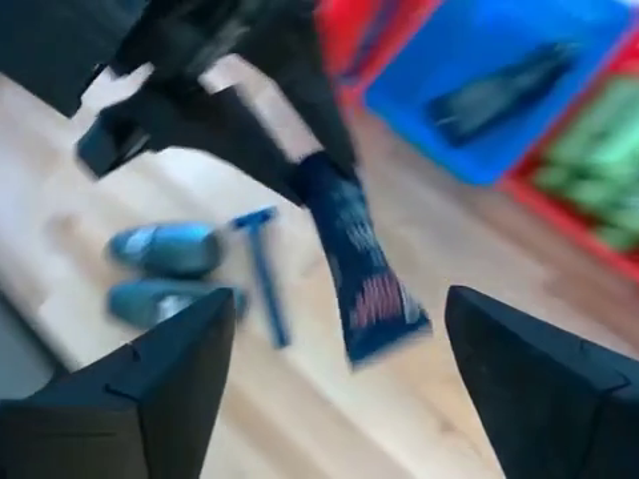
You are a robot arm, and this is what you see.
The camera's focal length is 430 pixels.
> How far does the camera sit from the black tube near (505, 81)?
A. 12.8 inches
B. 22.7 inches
A
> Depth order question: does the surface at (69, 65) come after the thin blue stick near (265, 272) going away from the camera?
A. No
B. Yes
A
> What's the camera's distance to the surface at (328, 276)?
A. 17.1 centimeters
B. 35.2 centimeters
B
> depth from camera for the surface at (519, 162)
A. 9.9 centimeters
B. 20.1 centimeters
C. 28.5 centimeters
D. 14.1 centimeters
C
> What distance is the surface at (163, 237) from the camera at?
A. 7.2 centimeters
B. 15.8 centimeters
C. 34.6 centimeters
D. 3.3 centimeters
C
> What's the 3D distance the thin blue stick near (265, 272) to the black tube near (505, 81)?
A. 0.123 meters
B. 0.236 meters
B
